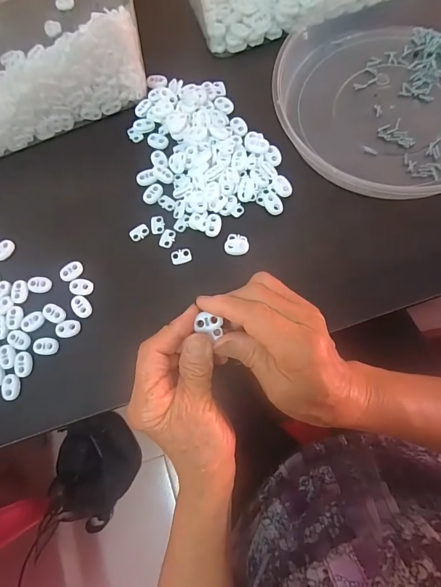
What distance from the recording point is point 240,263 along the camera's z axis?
1.094ft

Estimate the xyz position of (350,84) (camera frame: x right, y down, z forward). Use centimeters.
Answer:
(13.4, -21.6, 37.9)

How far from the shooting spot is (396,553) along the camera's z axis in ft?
0.751

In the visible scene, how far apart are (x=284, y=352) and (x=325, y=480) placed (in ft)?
0.622

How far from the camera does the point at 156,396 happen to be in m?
0.230

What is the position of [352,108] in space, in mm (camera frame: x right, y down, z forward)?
(136, -189, 376)

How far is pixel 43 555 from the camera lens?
2.860ft

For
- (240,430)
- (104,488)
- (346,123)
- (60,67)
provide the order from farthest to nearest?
1. (104,488)
2. (240,430)
3. (346,123)
4. (60,67)

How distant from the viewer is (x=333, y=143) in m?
0.370

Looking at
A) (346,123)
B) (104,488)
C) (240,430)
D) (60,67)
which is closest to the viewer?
(60,67)

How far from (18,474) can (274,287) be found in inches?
41.61

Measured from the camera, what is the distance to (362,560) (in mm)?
236

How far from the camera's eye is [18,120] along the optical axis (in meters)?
0.356

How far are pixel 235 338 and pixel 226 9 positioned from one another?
37.3 cm

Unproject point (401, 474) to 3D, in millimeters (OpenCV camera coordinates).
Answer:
(162, 162, 316)

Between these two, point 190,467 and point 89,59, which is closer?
point 190,467

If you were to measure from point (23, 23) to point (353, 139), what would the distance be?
0.403 meters

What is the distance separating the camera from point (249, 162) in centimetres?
35.6

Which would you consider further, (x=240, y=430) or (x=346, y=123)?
(x=240, y=430)

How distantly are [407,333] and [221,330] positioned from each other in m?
0.354

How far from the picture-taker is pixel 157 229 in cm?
34.9

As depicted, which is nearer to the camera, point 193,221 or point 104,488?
point 193,221

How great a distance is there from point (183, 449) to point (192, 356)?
0.061 m
